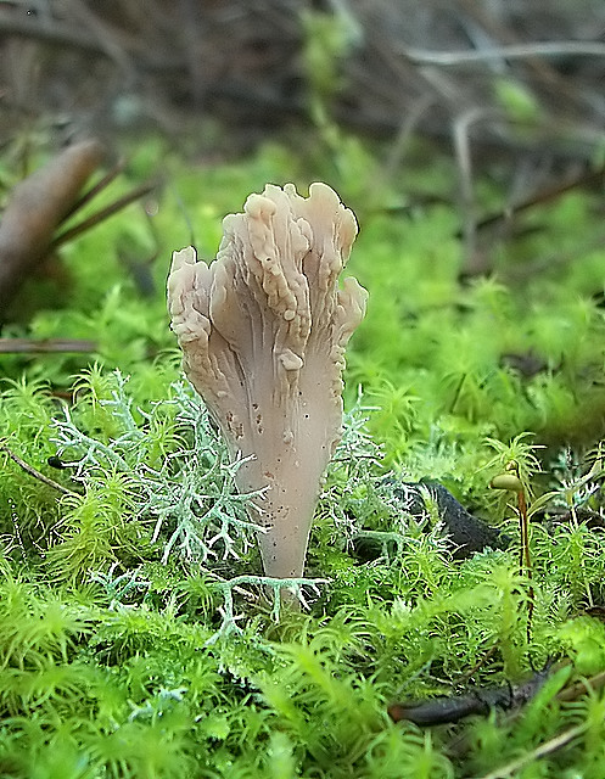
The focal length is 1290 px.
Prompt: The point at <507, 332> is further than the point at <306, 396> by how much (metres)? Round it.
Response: 0.08 m

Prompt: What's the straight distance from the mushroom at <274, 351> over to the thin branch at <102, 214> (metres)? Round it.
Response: 0.12 m

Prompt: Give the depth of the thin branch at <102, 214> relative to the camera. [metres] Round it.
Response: 0.30 m

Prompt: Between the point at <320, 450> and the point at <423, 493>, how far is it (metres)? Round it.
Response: 0.02 m

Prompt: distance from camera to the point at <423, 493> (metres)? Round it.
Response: 0.21 m

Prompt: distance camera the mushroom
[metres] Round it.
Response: 0.19 m

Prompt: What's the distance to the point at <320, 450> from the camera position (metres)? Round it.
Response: 0.20 m

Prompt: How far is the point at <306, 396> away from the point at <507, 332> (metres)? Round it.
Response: 0.09 m

